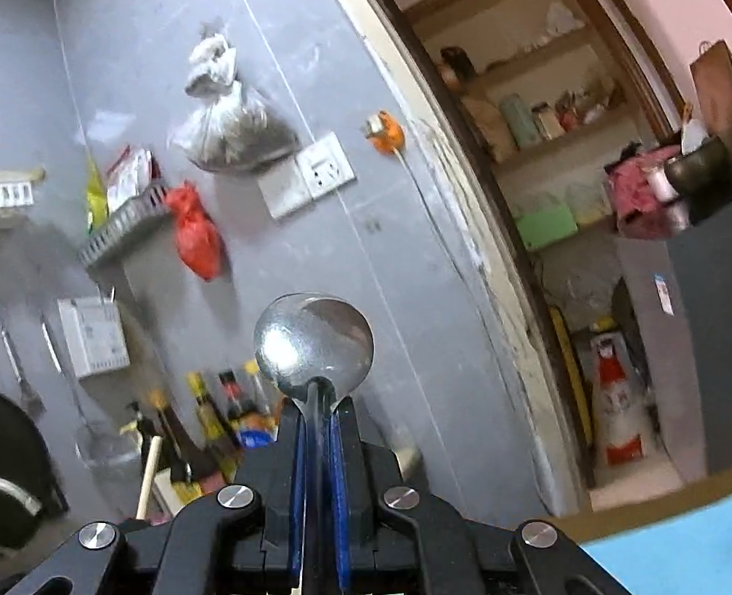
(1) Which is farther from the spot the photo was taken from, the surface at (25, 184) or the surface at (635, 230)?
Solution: the surface at (635, 230)
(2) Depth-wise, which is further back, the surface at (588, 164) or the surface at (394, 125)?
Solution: the surface at (588, 164)
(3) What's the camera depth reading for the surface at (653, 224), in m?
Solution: 1.103 m
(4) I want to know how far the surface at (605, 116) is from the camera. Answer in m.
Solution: 1.644 m
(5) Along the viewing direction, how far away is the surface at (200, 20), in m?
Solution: 0.762 m
